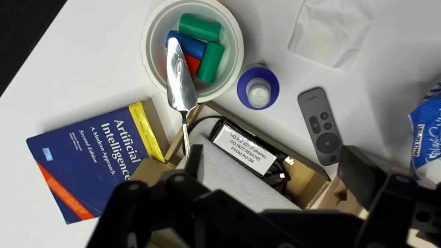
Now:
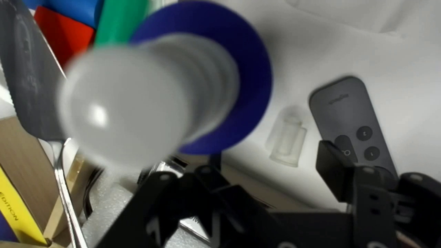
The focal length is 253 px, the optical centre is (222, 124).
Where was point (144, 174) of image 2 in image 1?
[214, 130]
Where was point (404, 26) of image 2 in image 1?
[344, 64]
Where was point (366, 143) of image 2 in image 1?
[325, 120]
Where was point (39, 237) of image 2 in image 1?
[161, 159]
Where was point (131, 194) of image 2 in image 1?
[207, 140]
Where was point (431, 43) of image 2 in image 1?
[357, 73]
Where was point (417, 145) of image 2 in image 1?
[350, 123]
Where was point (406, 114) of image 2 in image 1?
[345, 107]
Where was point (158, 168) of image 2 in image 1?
[222, 127]
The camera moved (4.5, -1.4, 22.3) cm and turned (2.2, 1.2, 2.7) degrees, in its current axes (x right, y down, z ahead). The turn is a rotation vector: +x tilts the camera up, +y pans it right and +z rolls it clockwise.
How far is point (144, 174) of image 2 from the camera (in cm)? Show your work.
Match in image 1: (214, 130)
Lens distortion: small
Without the rotation = (214, 130) rotated by (-2.2, -1.2, -2.7) degrees = (209, 140)
Disparity in x = 209 − 144 = 65 px
Pixels from centre = 209 − 222 = -13 px
Depth = (focal length × move right − pixels from centre × move ahead) / disparity = (253 × 4.5 − (-13) × 22.3) / 65 = (1138.5 − (-289.9)) / 65 = 1428.4 / 65 = 22.0 cm
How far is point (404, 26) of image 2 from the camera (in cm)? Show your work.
Match in image 1: (344, 64)
Lens distortion: small
Without the rotation = (344, 64) rotated by (-2.2, -1.2, -2.7) degrees = (334, 69)
Disparity in x = 334 − 404 = -70 px
Pixels from centre = 334 − 222 = 112 px
Depth = (focal length × move right − pixels from centre × move ahead) / disparity = (253 × 4.5 − 112 × 22.3) / (-70) = (1138.5 − 2497.6) / (-70) = -1359.1 / (-70) = 19.4 cm
